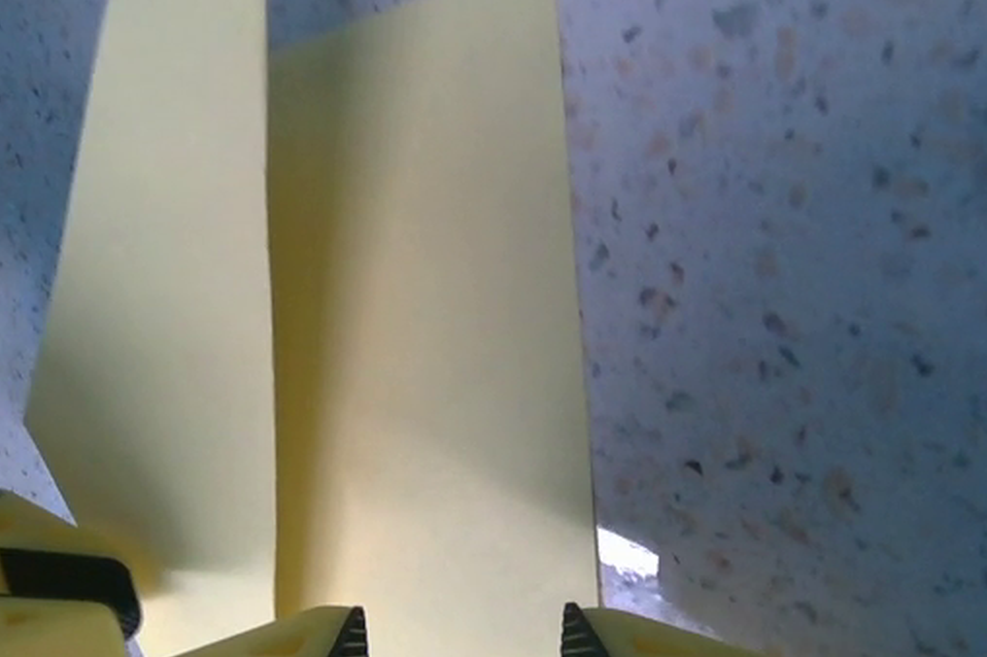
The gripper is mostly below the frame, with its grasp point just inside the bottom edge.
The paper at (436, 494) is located 3 cm from the end effector's fingertips.
